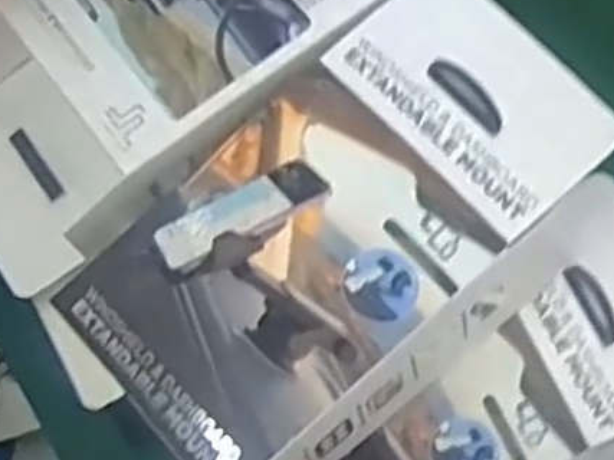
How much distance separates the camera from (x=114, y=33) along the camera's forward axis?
486 mm

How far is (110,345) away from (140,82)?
13.0cm

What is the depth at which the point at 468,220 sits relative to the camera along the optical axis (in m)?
0.44

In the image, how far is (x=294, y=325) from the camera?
0.42m

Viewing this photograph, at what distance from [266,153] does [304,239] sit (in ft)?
0.16

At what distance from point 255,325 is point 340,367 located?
0.141 feet

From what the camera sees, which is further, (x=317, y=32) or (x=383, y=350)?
(x=317, y=32)

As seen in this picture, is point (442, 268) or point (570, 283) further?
point (570, 283)

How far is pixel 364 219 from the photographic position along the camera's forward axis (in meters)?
0.44

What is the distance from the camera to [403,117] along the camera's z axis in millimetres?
456

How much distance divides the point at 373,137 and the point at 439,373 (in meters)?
0.12

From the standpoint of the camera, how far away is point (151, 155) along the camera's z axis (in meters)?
0.47

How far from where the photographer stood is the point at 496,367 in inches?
18.94

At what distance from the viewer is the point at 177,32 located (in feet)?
1.59

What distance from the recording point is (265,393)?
0.41m

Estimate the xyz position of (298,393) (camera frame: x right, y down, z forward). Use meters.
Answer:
(-0.004, 0.071, 0.410)

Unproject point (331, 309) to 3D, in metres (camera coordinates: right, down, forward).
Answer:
(0.011, 0.036, 0.424)

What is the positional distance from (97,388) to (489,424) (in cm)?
20.4

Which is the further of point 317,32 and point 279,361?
point 317,32

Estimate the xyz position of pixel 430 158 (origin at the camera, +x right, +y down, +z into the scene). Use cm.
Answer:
(5.8, -3.3, 44.8)
